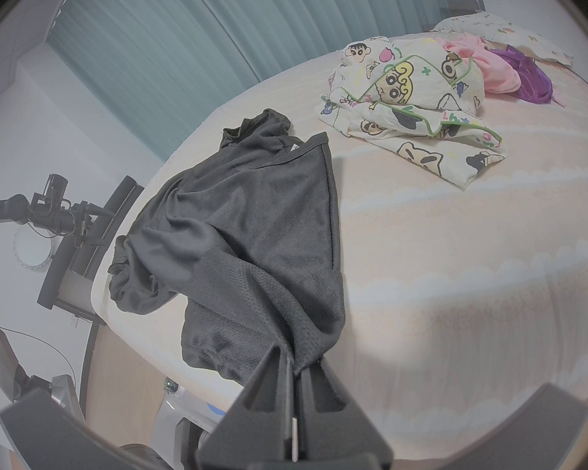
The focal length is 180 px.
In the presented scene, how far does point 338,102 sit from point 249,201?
167 mm

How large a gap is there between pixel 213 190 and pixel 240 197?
0.201ft

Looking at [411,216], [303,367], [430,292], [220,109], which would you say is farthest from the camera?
[220,109]

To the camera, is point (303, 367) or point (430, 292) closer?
point (303, 367)

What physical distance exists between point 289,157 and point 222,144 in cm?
25.0

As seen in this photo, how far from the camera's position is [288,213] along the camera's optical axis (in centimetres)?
16.2

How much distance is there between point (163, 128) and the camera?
164.9 centimetres

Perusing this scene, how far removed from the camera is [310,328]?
0.086 metres

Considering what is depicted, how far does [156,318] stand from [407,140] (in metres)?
0.341

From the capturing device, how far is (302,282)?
0.389ft

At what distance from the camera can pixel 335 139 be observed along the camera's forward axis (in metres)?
0.219

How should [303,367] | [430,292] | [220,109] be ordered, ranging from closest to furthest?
[303,367]
[430,292]
[220,109]

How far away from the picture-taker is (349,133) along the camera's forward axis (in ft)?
0.671

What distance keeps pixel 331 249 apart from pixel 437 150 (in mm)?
128

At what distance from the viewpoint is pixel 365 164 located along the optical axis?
17.2cm

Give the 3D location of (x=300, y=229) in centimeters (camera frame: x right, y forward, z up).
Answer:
(0.6, 15.3, 0.5)

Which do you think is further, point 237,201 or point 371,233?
point 237,201

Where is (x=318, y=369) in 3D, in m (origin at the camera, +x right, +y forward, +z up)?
(0.010, 0.064, -0.055)

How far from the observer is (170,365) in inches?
5.61

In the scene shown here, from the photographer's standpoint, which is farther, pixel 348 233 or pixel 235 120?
pixel 235 120

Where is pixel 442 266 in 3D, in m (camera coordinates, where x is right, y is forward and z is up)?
(0.093, 0.095, -0.018)

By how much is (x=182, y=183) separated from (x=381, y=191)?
0.367m

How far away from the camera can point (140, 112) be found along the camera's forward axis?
142.7 centimetres
